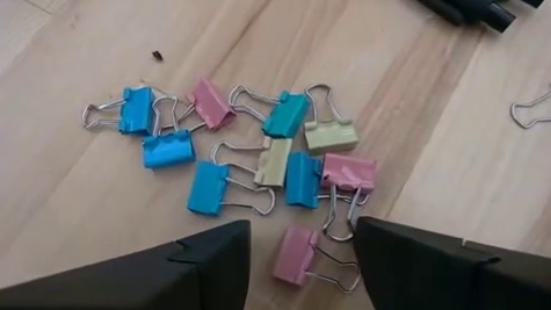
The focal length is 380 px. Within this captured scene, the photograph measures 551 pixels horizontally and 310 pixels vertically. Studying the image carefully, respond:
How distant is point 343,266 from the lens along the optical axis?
114 mm

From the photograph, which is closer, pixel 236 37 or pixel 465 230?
pixel 465 230

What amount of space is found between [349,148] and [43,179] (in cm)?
10.5

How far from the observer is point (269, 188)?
12.0 centimetres

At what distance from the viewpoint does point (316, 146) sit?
120mm

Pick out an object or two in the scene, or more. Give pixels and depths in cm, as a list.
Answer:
- clips (274, 163): 12.0 cm

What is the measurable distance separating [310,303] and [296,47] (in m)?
0.09

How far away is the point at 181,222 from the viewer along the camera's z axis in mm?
121

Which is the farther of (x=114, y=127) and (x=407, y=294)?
(x=114, y=127)

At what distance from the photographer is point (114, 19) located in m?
0.14

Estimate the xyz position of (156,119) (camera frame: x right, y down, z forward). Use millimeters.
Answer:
(-42, -12, 130)

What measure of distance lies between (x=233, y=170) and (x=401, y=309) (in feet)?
0.22

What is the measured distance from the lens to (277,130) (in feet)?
0.40

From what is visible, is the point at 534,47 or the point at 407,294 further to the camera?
the point at 534,47

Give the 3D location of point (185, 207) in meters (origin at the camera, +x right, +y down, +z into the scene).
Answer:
(-0.030, 0.017, 0.122)

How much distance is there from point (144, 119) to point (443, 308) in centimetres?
10.3

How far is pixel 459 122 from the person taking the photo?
12.4 centimetres

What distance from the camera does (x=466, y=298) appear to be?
0.06 m
